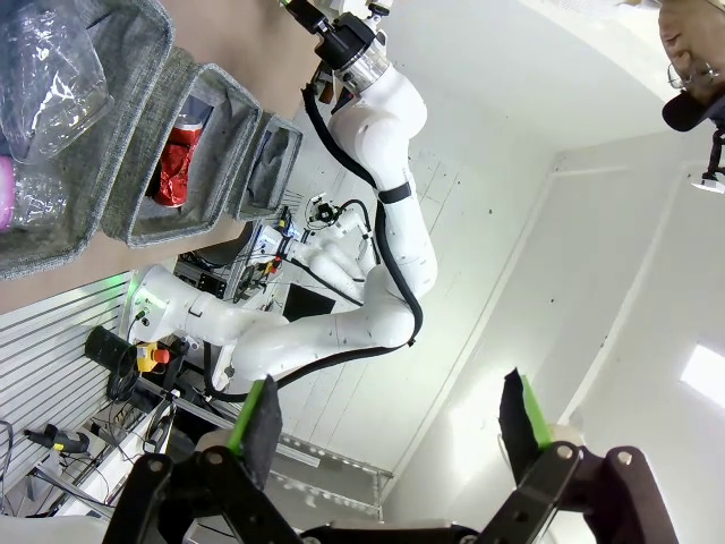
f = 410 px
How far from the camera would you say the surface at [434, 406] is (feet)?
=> 13.2 feet
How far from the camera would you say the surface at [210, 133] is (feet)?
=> 2.0 feet
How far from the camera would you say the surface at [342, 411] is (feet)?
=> 13.2 feet
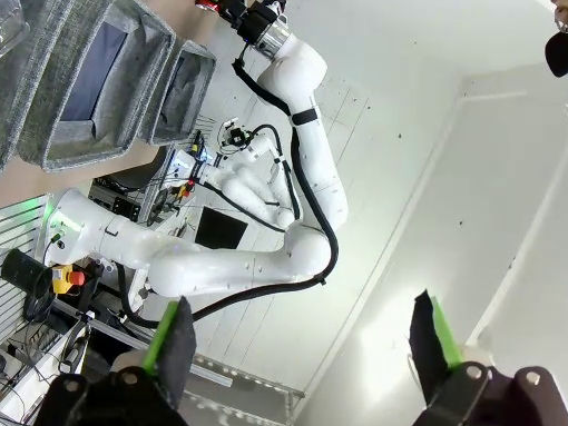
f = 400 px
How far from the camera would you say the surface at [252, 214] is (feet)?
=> 7.2 feet
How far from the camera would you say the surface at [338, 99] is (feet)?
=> 12.3 feet
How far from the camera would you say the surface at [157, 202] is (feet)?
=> 7.1 feet
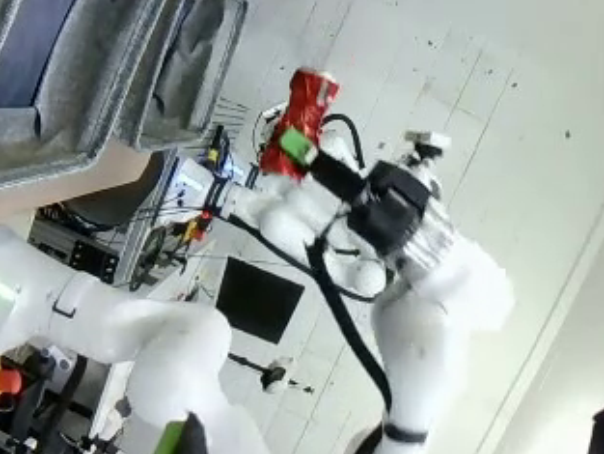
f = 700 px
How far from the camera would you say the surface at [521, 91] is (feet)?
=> 12.2 feet
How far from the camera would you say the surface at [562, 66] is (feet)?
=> 12.1 feet
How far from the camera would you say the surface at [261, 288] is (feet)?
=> 9.7 feet
